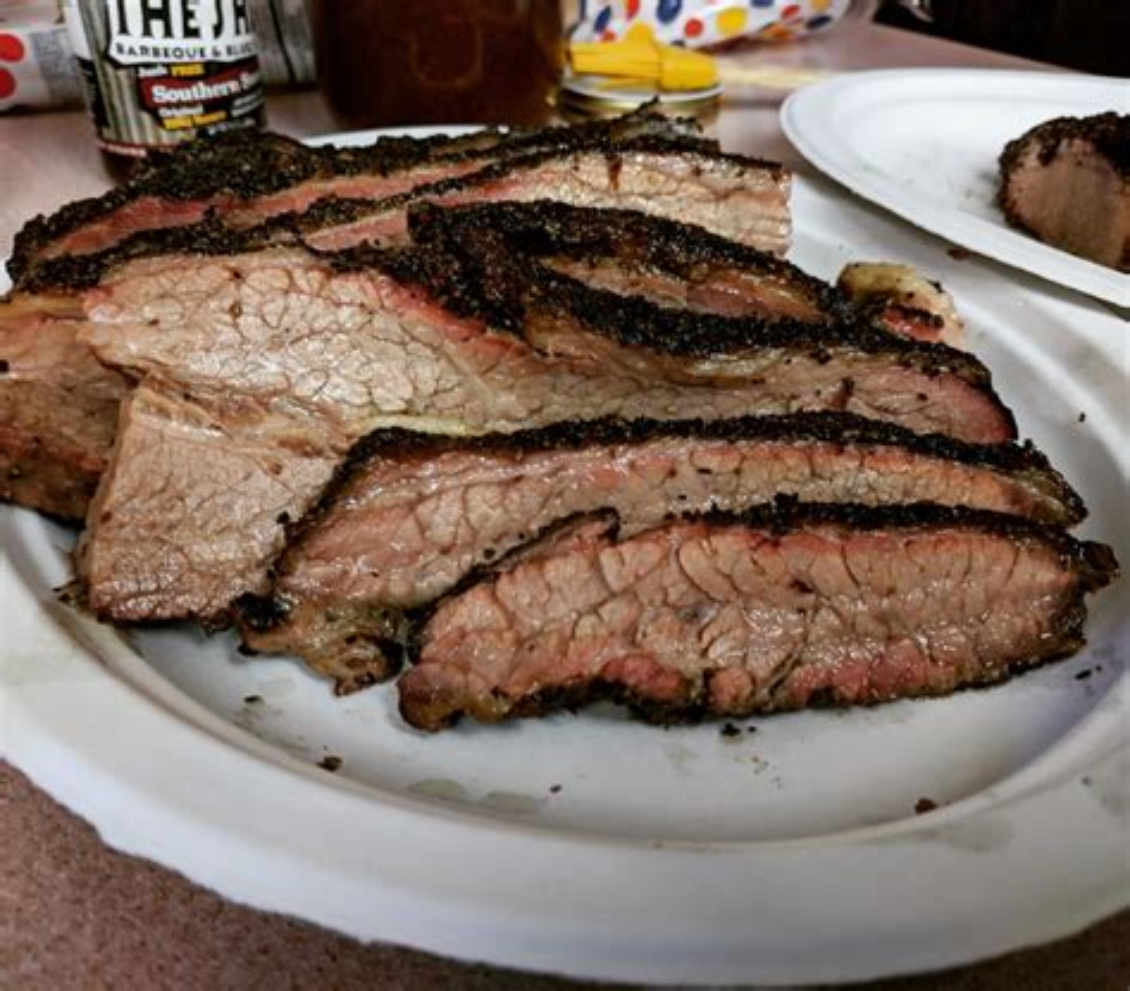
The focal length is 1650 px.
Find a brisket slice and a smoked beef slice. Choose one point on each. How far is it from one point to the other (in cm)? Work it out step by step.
Brisket slice: at (437, 384), depth ≈ 35.6 cm
Smoked beef slice: at (563, 477), depth ≈ 34.6 cm
Gap in the image plane ≈ 3.4 cm
Depth gap = 35.6 - 34.6 = 1.0 cm
Distance = sqrt(gap in the image plane^2 + depth gap^2) = sqrt(3.4^2 + 1.0^2) = 3.5 cm
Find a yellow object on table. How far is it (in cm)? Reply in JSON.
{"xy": [644, 60], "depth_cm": 62.9}
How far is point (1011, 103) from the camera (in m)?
0.62
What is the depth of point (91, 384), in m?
0.36
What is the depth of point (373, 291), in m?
0.35
